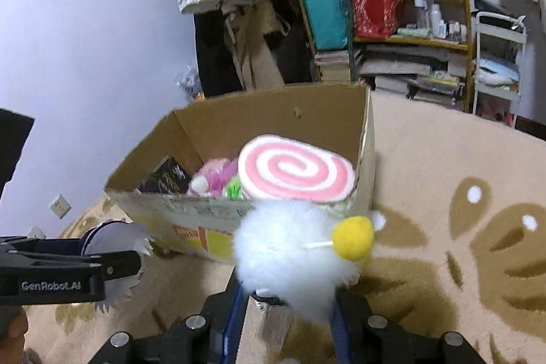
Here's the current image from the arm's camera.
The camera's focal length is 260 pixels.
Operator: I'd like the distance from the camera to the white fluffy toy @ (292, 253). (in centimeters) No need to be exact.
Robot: Maybe 9 centimeters.
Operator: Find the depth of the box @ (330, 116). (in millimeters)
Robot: That's 247 millimeters.
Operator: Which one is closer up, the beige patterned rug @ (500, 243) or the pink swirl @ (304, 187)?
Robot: The pink swirl is closest.
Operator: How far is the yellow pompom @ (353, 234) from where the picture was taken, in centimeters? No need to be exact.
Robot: Depth: 8 centimeters.
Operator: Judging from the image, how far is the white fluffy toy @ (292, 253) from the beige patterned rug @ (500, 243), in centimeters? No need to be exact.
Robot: Around 23 centimeters.
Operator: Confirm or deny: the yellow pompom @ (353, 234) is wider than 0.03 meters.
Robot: Nope.
